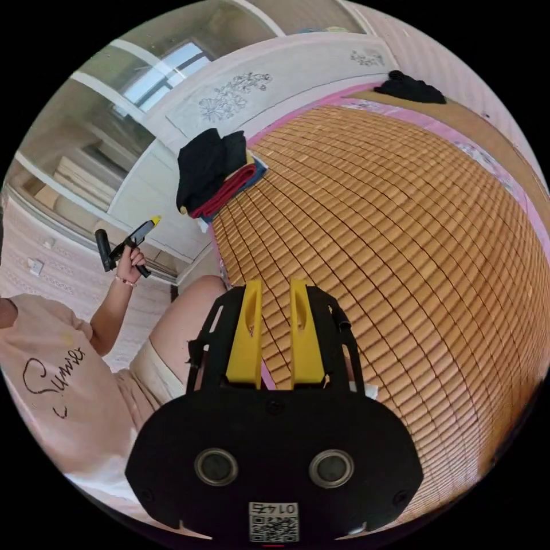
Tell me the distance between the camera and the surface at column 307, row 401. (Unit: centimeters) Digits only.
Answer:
4.5
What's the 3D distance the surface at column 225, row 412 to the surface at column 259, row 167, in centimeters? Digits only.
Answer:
55.9
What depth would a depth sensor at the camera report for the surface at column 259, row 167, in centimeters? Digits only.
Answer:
43.0
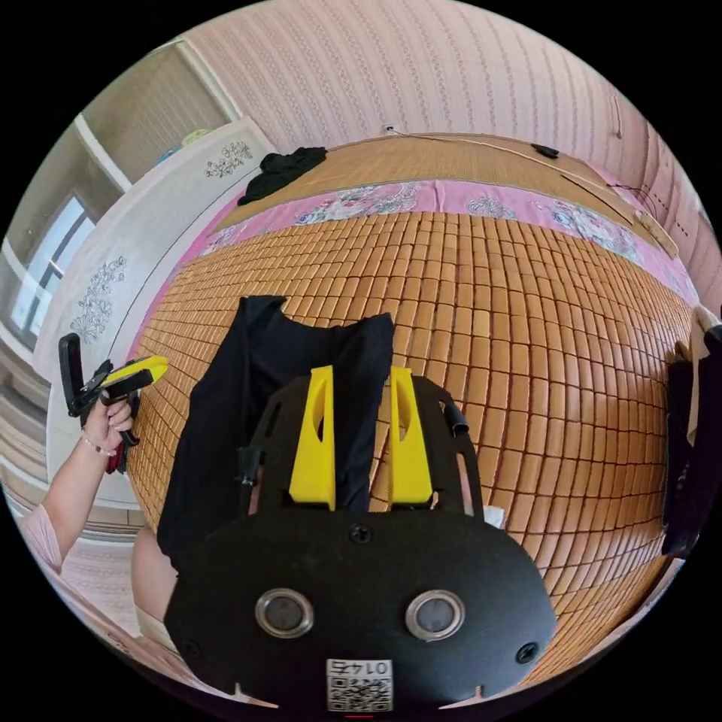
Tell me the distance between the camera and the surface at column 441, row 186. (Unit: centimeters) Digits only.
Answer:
35.4
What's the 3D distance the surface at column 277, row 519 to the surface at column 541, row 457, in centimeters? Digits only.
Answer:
22.3
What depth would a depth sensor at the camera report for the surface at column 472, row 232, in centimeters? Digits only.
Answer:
27.4
